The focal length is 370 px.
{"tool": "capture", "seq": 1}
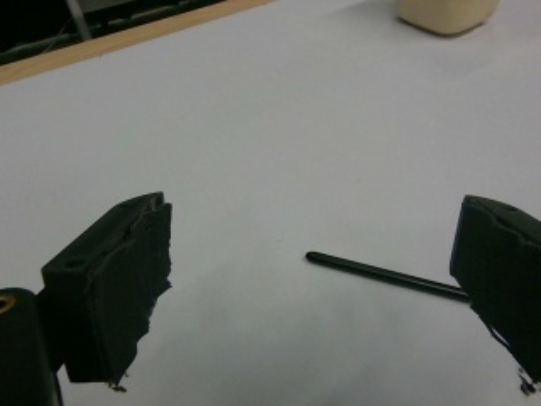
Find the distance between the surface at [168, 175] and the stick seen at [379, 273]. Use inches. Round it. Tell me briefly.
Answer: Straight line: 6 inches.
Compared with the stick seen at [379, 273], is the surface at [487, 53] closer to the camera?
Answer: No
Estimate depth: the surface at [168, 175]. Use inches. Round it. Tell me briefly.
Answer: About 10 inches from the camera.
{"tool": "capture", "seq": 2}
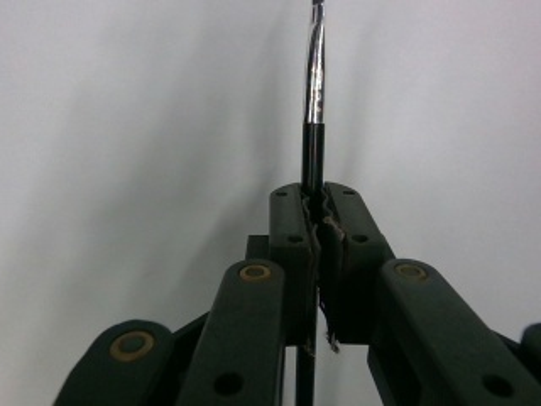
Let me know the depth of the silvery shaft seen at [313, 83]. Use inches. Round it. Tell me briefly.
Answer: 4 inches, roughly.
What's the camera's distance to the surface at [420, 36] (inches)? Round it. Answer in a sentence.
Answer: It's about 5 inches away.
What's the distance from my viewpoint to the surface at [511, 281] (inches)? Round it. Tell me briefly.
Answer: Roughly 5 inches from the viewpoint.
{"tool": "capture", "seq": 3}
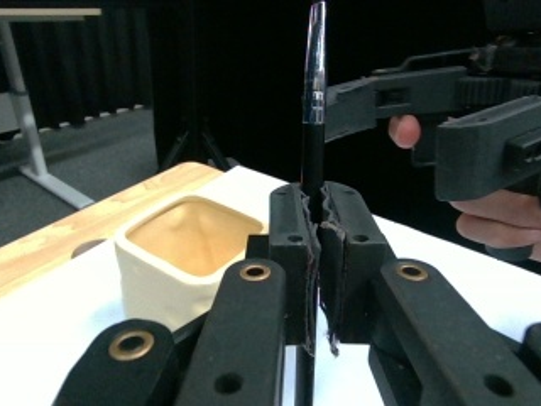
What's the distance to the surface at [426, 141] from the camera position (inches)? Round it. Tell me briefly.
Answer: Roughly 8 inches.
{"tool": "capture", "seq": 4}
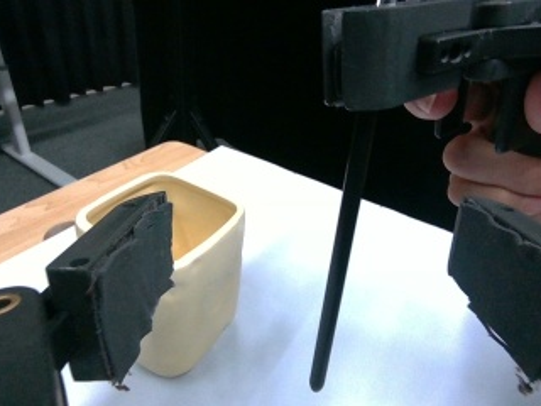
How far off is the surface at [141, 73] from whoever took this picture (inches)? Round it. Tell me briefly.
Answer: Close to 54 inches.
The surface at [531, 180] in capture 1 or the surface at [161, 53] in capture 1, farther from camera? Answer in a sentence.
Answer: The surface at [161, 53] in capture 1, it's more distant.
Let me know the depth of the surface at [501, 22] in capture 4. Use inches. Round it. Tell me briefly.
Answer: Roughly 4 inches from the viewpoint.
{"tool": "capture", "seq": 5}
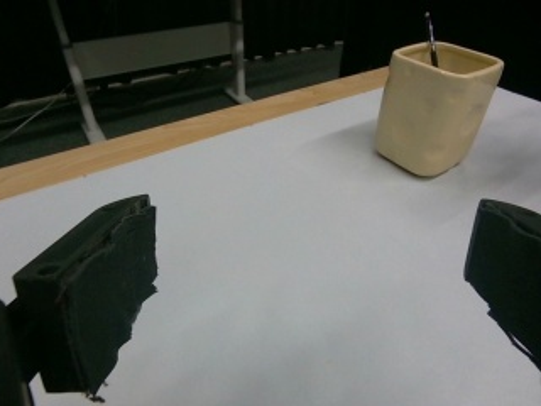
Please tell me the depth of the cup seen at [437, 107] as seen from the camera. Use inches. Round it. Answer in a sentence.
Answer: I'd estimate 13 inches.
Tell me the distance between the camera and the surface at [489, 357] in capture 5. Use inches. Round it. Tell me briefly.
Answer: 9 inches or so.
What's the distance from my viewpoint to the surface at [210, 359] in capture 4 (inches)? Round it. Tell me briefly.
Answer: 11 inches.
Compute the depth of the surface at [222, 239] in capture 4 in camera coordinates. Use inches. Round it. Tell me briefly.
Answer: Estimated at 9 inches.
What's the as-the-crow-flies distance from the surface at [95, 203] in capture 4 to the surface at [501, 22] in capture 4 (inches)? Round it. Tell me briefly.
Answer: Close to 9 inches.
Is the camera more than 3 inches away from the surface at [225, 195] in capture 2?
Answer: Yes
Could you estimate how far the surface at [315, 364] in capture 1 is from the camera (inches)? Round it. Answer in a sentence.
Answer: I'd estimate 6 inches.
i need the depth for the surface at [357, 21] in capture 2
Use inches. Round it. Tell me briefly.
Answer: Estimated at 5 inches.
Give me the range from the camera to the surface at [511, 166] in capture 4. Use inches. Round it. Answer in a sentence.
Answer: That's 6 inches.
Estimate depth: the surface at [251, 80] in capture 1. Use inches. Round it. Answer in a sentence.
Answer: Its depth is about 13 inches.
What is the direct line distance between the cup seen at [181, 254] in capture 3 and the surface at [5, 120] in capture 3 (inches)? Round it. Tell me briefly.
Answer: ~63 inches
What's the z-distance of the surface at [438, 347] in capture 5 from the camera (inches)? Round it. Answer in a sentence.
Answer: It's about 9 inches away.
